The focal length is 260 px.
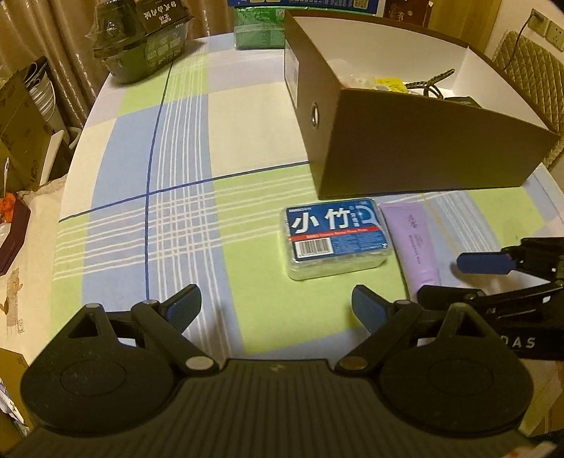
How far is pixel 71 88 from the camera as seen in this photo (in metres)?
0.93

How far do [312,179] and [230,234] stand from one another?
0.10 meters

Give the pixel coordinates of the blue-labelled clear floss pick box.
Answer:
(337, 242)

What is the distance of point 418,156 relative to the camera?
20.6 centimetres

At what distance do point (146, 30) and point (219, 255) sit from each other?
0.38 metres

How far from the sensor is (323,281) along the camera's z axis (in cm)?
21.0

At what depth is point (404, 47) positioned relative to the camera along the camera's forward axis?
317 mm

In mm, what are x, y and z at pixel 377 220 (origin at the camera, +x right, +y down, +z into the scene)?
(82, -4, 206)

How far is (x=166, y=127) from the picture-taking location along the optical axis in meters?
0.31

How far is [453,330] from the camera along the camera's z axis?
0.222ft

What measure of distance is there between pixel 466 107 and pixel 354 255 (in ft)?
0.51

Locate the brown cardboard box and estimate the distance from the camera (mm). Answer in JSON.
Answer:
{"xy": [423, 140], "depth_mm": 189}

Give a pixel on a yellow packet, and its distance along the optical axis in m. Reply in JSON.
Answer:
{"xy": [388, 84], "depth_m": 0.344}

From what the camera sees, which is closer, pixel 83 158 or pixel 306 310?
pixel 306 310

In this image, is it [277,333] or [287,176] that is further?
[287,176]

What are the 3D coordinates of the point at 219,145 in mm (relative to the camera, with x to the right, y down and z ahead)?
(-67, -92, 288)

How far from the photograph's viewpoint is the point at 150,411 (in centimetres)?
4.0

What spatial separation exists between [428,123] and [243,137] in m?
0.20

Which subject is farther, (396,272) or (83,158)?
(83,158)

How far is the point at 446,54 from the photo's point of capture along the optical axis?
0.32 m
